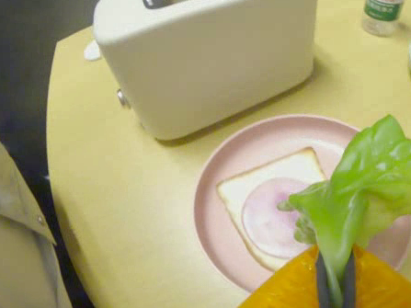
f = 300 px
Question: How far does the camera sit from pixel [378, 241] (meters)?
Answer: 0.23

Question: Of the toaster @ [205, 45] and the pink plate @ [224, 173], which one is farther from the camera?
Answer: pink plate

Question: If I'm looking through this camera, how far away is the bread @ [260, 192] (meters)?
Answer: 0.27

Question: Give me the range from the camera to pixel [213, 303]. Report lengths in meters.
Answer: 0.26

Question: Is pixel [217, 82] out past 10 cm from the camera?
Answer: yes

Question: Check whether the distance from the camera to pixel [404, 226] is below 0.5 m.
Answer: yes

